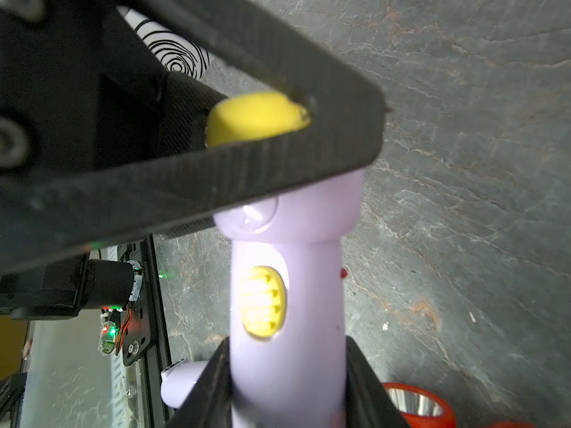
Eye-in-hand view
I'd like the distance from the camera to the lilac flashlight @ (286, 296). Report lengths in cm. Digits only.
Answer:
6.3
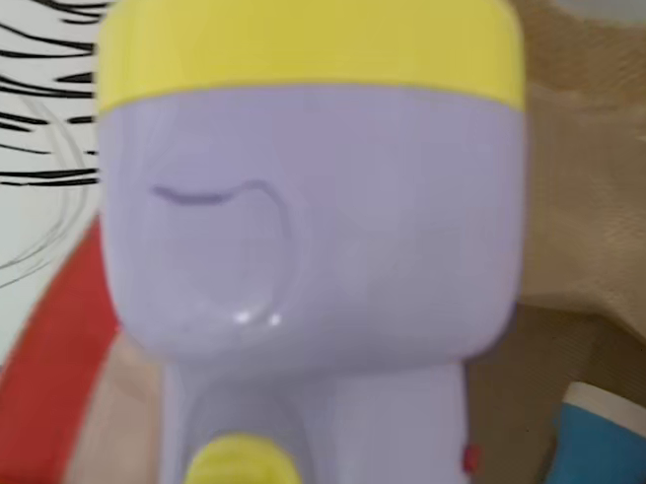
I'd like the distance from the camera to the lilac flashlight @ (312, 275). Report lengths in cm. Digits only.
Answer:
6.2
